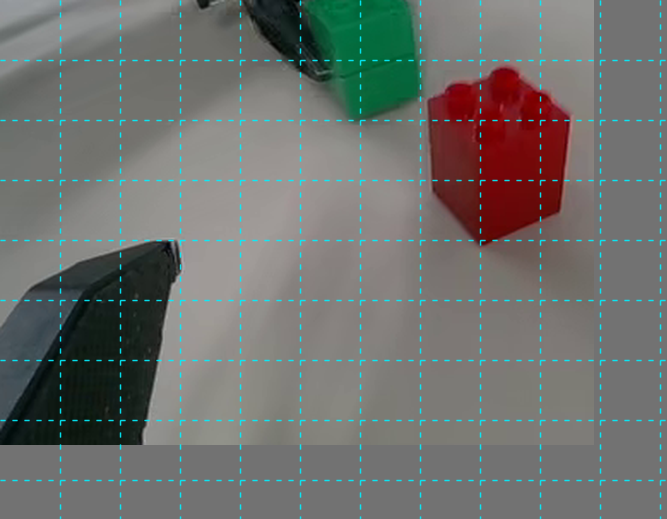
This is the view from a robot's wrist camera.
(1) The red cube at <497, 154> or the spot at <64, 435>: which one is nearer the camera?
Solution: spot at <64, 435>
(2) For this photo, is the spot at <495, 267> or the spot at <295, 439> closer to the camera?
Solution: spot at <295, 439>
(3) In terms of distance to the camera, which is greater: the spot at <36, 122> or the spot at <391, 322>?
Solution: spot at <36, 122>
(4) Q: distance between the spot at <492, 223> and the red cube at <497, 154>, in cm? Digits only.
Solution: 2.6
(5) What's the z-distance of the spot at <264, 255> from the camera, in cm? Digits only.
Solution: 21.8
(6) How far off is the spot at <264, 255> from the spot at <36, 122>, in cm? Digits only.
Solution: 14.3
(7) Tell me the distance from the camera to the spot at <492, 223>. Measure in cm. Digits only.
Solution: 19.9
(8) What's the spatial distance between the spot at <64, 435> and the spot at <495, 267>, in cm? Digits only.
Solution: 15.0
